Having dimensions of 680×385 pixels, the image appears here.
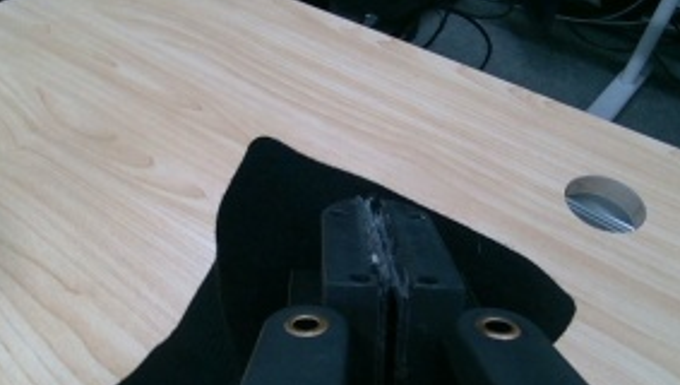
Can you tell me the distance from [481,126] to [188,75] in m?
0.233

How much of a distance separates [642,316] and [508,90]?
206 mm

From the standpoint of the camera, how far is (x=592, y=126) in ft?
1.281

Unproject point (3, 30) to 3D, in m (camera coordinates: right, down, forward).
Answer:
(-0.302, -0.145, 0.469)

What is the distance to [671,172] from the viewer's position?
1.177 feet

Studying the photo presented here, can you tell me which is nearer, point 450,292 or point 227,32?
point 450,292

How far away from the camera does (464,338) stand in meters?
0.070

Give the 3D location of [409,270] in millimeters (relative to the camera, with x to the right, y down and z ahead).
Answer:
(11, 12, 80)

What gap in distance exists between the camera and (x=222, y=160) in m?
0.356

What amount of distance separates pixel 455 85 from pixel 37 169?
1.023 feet

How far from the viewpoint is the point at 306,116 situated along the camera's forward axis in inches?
15.39

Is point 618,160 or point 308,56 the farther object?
point 308,56

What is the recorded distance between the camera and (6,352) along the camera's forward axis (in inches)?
10.03

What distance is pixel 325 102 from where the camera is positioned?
404mm

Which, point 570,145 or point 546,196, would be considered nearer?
point 546,196

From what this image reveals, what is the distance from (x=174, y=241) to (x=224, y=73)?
174 millimetres

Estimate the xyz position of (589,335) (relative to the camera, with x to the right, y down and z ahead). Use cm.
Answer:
(13.0, 7.5, 26.9)

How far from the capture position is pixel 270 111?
0.395 metres

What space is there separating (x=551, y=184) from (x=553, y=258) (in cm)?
6.3

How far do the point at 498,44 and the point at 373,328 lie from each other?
171.2 cm

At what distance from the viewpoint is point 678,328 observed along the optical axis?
274 millimetres

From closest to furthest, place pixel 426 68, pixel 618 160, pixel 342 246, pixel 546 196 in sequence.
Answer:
pixel 342 246
pixel 546 196
pixel 618 160
pixel 426 68

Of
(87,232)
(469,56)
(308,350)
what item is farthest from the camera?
(469,56)
